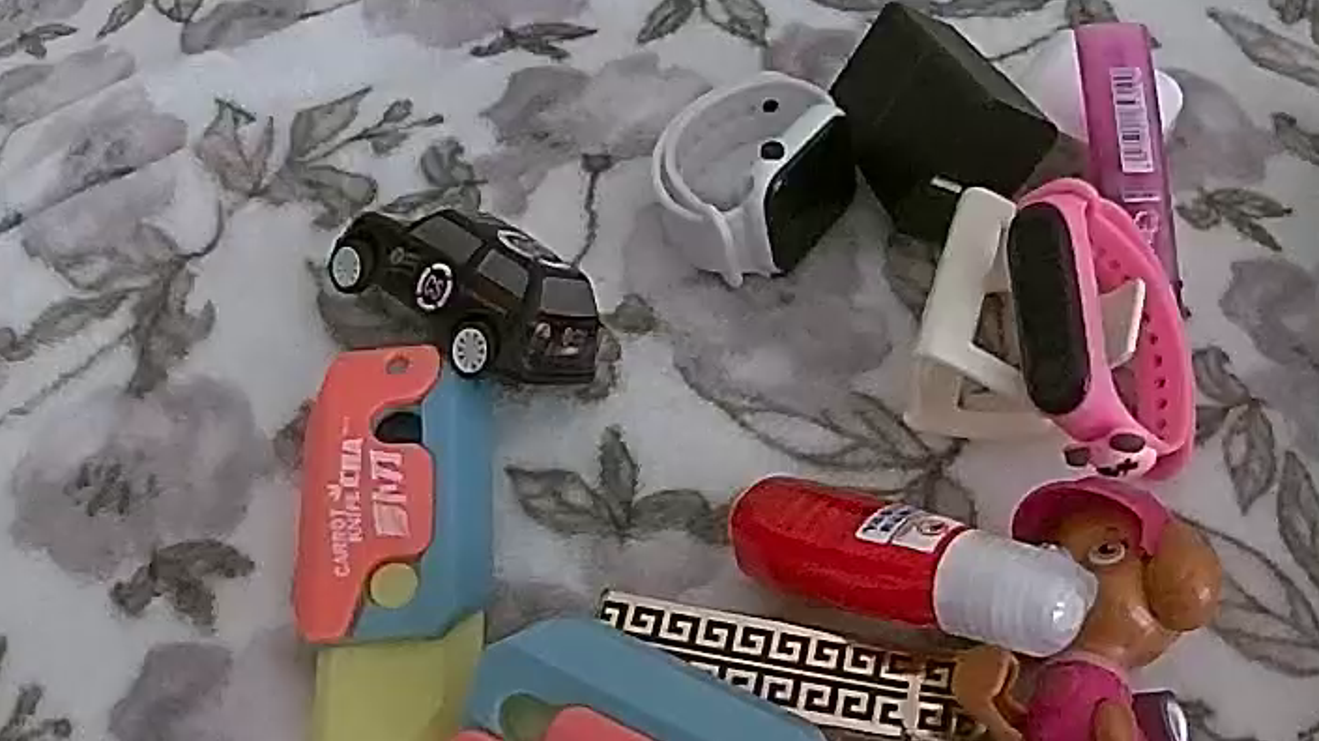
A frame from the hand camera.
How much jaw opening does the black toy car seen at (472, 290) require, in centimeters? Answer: 3.2
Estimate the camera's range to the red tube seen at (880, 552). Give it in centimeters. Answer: 21.1
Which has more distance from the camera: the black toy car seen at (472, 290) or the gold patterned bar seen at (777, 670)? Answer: black toy car
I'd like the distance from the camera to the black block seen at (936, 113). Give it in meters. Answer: 0.264
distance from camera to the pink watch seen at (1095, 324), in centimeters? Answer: 22.5
